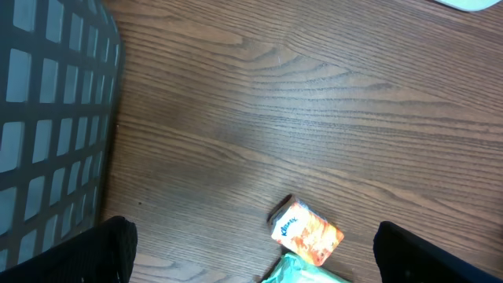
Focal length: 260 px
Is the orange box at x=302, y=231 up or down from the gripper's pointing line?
down
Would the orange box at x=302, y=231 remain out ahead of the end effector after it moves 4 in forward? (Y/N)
Y
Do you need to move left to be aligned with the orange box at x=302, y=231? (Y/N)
N
